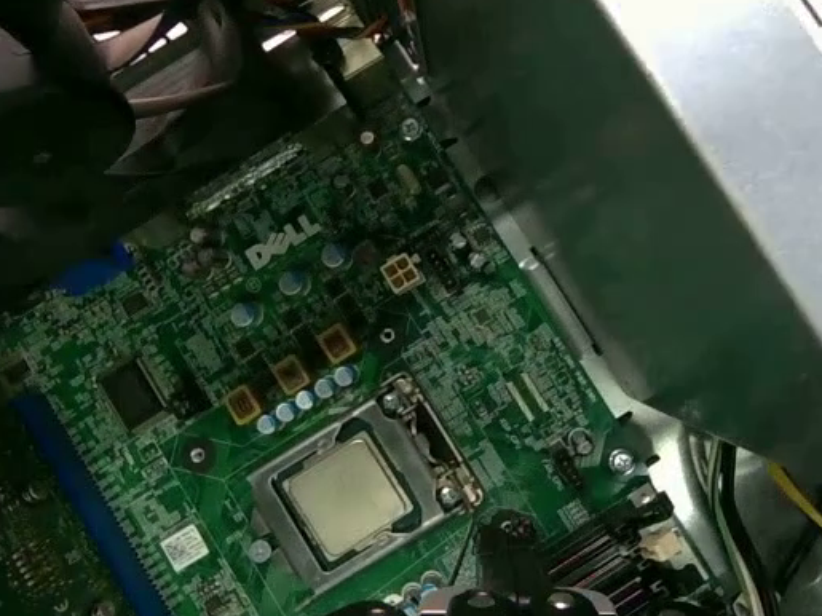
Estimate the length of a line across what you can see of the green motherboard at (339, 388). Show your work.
True size ≈ 16.0 cm
Edge pixels: (120, 524), (524, 274)
Size in pixels = sqrt((524 - 120)^2 + (524 - 274)^2) = 475 px
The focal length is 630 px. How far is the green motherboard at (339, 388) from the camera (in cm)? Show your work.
Distance = focal length * true size / size in pixels = 630 * 16.0 / 475 = 21.2 cm
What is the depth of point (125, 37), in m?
0.128
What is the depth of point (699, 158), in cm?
7.4
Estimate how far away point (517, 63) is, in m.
0.116
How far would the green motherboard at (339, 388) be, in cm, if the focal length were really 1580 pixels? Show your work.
Distance = focal length * true size / size in pixels = 1580 * 16.0 / 475 = 53.2 cm
